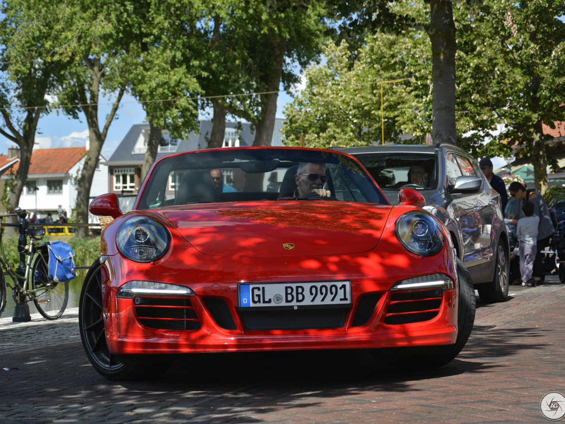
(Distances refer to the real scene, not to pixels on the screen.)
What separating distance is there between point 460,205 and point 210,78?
91.2ft

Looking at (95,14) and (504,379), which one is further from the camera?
(95,14)

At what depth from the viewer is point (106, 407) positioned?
434cm

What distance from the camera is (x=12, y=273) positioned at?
31.6 feet

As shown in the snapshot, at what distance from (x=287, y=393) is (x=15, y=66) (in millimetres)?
34206

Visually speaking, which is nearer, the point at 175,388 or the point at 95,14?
the point at 175,388

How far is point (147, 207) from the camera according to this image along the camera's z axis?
18.9ft

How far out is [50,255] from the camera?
387 inches

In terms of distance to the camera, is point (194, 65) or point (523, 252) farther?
point (194, 65)

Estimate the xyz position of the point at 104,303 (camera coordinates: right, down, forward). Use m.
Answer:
(-0.99, 0.51, 4.78)

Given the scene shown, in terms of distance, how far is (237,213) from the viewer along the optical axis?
5.12 m

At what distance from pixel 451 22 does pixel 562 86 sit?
13106 millimetres

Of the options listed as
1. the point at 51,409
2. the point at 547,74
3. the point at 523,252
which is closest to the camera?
the point at 51,409

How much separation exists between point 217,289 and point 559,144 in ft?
146

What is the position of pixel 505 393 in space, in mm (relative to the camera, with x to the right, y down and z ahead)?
(1116, 909, 4265)

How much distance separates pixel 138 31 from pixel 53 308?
1009 inches

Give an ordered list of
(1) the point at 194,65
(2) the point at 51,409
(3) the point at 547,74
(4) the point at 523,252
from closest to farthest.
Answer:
(2) the point at 51,409
(4) the point at 523,252
(3) the point at 547,74
(1) the point at 194,65

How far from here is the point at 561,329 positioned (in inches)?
284

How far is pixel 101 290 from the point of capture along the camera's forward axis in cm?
532

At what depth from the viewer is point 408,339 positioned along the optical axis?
15.0 ft

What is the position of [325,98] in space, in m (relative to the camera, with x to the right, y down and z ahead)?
(2.49, -6.57, 49.37)

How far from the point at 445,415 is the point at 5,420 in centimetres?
206

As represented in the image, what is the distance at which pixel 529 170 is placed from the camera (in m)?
37.6
